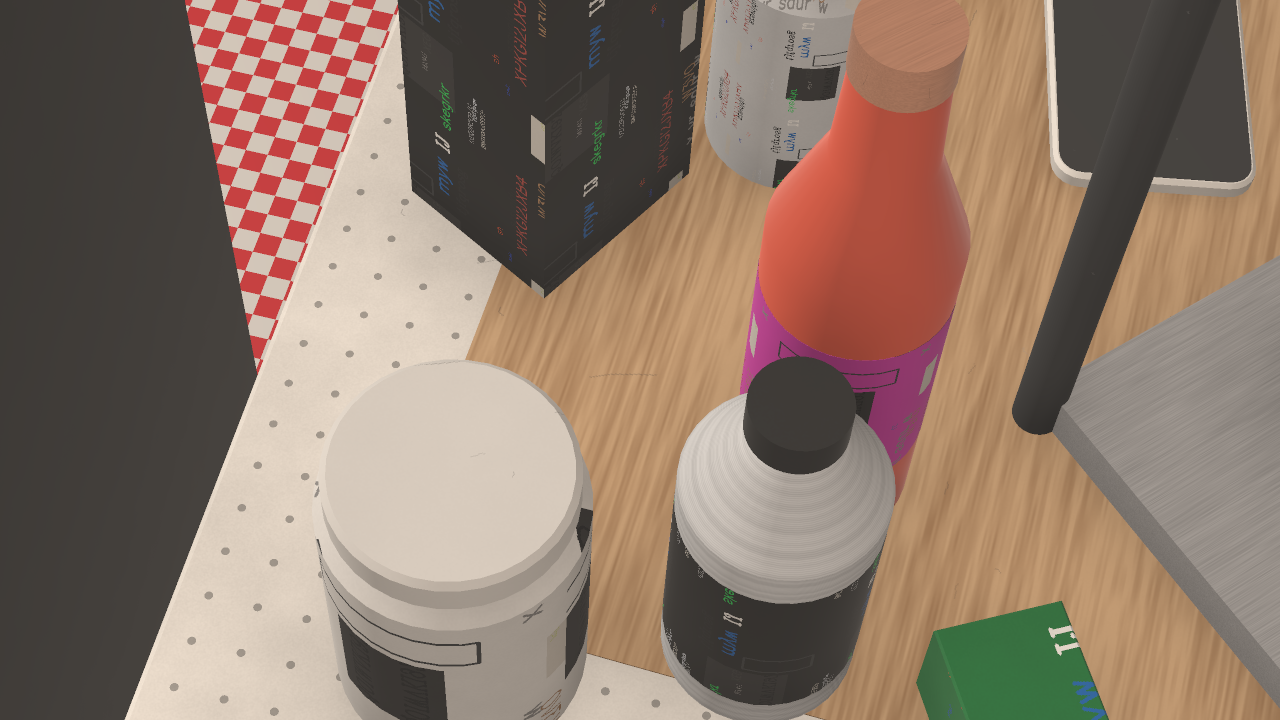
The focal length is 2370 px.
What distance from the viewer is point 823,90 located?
0.807 m

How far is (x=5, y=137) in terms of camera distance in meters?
1.112

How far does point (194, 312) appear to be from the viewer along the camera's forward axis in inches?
58.53

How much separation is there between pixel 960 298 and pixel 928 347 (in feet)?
0.479

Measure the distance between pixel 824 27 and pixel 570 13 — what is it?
0.104 m

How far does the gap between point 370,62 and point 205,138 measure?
0.605 metres

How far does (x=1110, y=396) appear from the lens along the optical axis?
80.2 cm

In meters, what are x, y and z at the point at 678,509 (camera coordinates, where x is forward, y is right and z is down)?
(0.683, 0.011, 0.043)

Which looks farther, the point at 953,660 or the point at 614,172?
the point at 614,172

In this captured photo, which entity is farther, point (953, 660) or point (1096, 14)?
point (1096, 14)

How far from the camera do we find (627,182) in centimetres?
82.6

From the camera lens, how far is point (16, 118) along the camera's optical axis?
1.120m

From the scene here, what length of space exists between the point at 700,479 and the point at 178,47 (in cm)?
75.1

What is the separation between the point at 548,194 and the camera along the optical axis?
0.782m

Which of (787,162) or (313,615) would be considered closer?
(313,615)

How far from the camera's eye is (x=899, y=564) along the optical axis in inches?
30.92

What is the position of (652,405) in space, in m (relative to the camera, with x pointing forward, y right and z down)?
(0.814, 0.004, 0.016)
